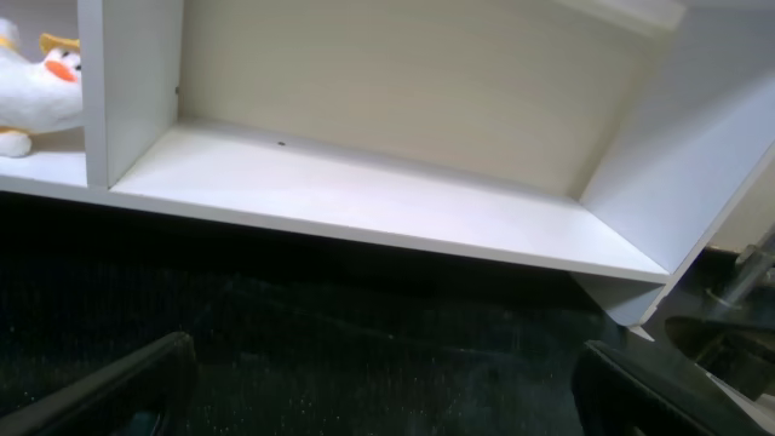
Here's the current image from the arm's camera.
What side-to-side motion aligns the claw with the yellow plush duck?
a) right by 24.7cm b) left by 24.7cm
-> b
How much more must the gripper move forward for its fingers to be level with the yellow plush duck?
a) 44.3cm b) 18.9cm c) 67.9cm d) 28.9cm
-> b
